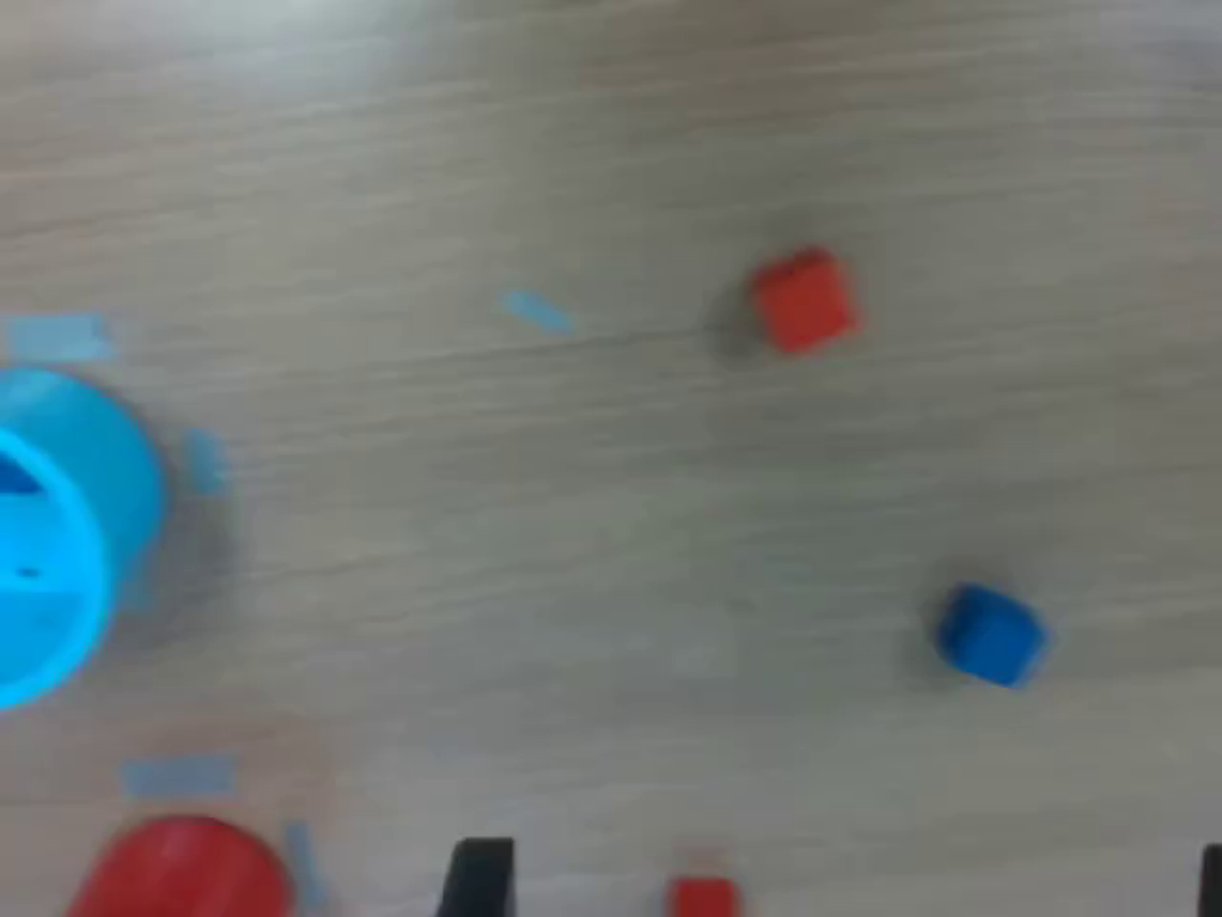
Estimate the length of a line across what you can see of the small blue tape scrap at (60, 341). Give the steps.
Actual size ≈ 1.6 cm
Edge pixels: (60, 314), (60, 362)
Size in pixels = 362 − 314 = 48 px
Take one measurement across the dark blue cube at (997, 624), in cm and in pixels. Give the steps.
Actual size ≈ 3.1 cm
Edge pixels: (974, 673), (1011, 598)
Size in pixels = √((1011 − 974)² + (673 − 598)²) = 84 px
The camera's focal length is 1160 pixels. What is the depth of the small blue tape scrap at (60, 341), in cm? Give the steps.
Distance from the camera = focal length × actual size ÷ size in pixels = 1160 × 1.6 ÷ 48 = 38.7 cm
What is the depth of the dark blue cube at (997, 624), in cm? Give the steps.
Distance from the camera = focal length × actual size ÷ size in pixels = 1160 × 3.1 ÷ 84 = 42.8 cm
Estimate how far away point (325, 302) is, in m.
0.390
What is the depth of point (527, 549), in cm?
42.6
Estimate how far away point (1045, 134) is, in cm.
37.6
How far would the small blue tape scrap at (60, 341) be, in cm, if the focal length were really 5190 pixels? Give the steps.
Distance from the camera = focal length × actual size ÷ size in pixels = 5190 × 1.6 ÷ 48 = 173.0 cm
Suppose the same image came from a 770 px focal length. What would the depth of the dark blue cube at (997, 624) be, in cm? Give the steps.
Distance from the camera = focal length × actual size ÷ size in pixels = 770 × 3.1 ÷ 84 = 28.4 cm
